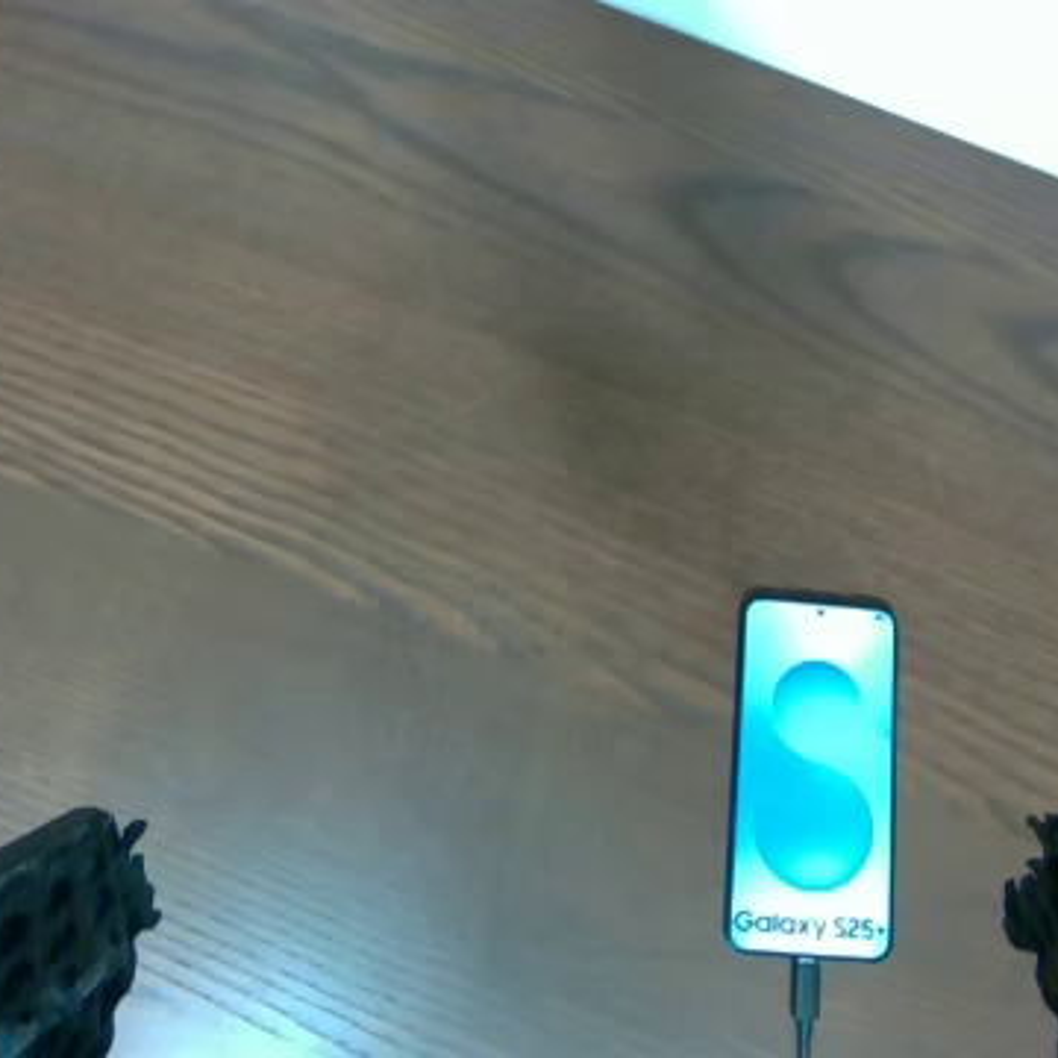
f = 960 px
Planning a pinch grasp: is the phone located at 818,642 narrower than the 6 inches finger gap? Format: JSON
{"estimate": true}
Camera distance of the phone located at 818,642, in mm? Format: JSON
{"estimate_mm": 446}
